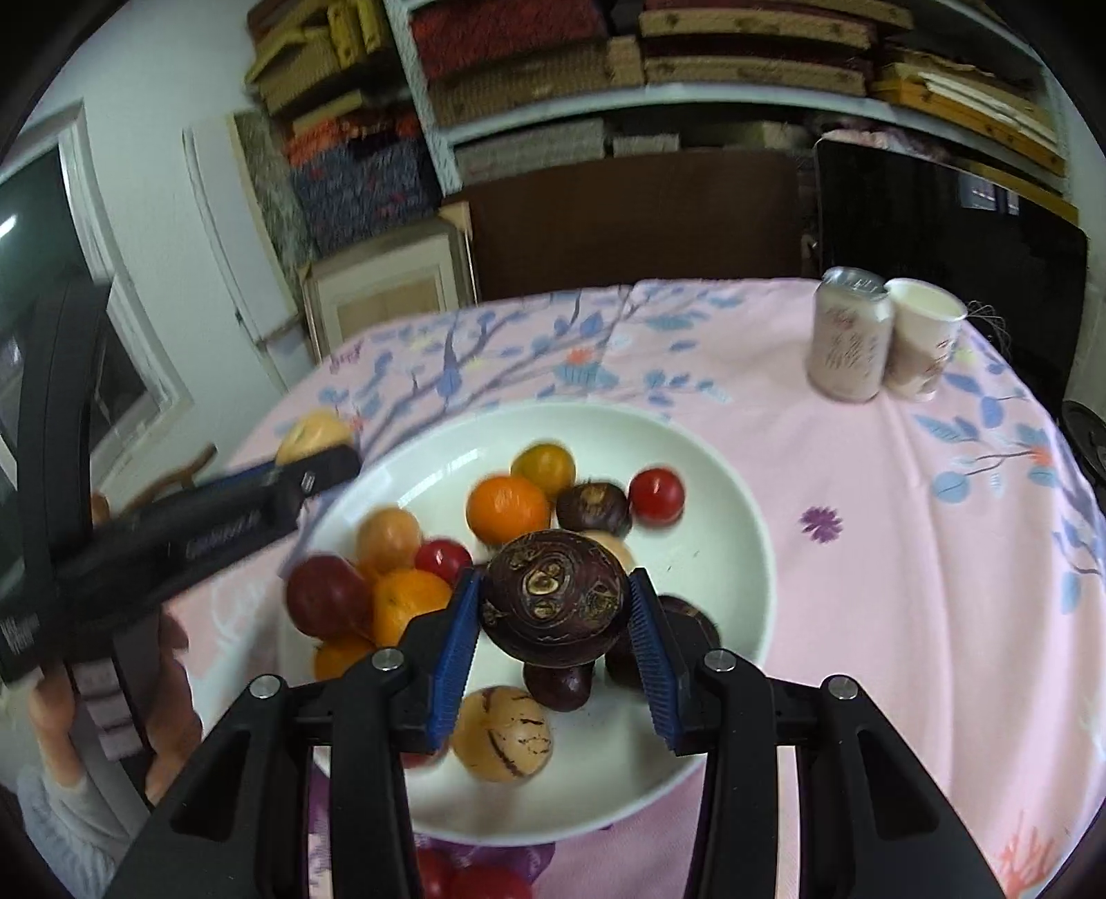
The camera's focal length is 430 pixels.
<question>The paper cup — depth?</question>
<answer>24.2 cm</answer>
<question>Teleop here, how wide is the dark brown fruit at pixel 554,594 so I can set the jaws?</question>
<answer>3.9 cm</answer>
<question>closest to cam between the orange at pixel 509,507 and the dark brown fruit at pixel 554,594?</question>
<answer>the dark brown fruit</answer>
